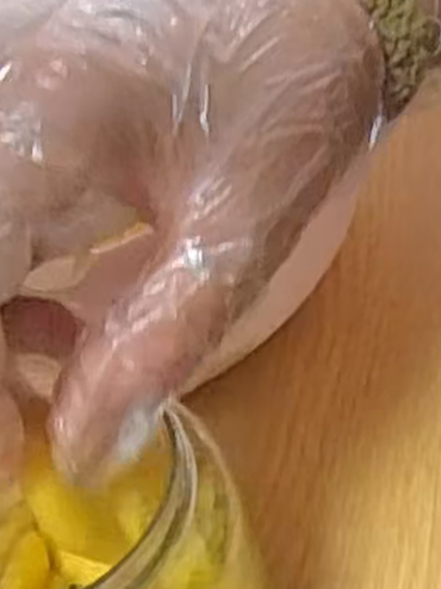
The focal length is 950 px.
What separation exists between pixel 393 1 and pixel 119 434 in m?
0.114

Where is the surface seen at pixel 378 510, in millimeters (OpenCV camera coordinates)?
(56, 76, 332)

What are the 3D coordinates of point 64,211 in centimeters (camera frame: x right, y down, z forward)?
(-2.9, -1.6, 18.1)

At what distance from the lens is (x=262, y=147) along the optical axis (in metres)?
0.194

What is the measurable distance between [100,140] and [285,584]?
0.631ft

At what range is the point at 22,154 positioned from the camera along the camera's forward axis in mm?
175

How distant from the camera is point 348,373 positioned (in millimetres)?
366

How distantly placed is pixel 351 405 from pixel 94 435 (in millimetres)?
178

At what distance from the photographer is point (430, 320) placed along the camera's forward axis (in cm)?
38.0

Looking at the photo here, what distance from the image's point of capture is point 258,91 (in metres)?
0.194

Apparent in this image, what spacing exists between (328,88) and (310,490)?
0.593ft

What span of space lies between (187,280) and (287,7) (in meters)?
0.064

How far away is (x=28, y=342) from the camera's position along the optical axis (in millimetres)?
219

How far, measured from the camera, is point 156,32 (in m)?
0.190

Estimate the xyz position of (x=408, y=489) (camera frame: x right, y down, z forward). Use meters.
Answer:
(0.067, 0.070, 0.335)

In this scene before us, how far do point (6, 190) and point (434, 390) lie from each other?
0.226 metres

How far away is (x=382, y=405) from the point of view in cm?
35.6

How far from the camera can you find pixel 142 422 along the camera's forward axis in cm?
19.9
